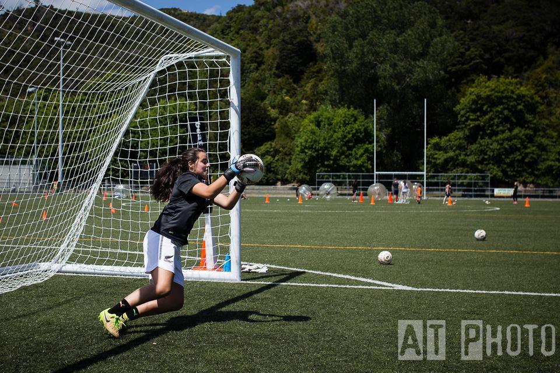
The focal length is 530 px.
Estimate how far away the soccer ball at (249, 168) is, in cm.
512.9
